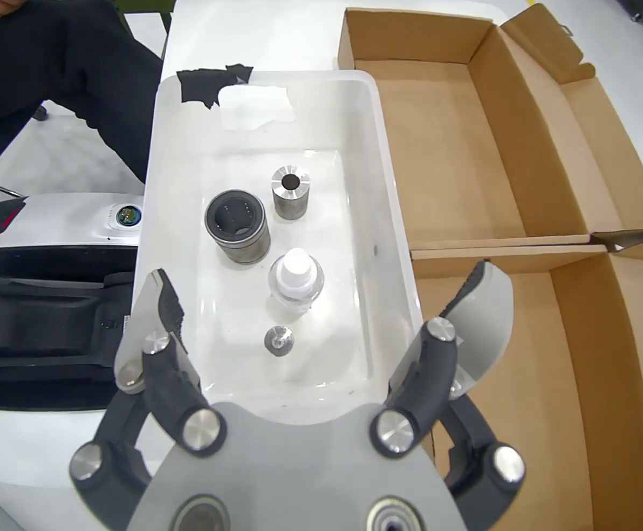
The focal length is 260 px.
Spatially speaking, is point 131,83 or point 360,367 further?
point 131,83

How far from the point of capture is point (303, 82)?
224 millimetres

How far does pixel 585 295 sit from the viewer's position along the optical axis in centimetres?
26.5

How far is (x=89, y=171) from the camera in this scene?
0.863 meters

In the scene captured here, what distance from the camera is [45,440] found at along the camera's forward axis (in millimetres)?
396

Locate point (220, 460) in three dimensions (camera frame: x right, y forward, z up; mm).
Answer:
(-21, 54, -41)

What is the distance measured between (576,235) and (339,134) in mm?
262

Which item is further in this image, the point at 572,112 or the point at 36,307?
the point at 36,307

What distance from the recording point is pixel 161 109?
0.206 meters

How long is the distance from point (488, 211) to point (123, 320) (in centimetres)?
70.2

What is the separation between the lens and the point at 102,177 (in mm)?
864

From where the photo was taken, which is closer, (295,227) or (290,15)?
(295,227)

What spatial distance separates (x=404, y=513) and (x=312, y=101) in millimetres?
288

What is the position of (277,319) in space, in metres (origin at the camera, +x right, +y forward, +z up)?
(-0.047, 0.263, -0.055)

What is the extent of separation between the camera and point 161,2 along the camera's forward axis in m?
0.559

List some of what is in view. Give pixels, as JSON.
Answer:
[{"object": "small stud", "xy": [279, 340]}, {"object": "black ring", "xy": [237, 232]}, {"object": "clear tray", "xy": [389, 205]}]

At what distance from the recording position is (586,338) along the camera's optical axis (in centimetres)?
26.5

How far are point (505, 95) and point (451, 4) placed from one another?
264 millimetres
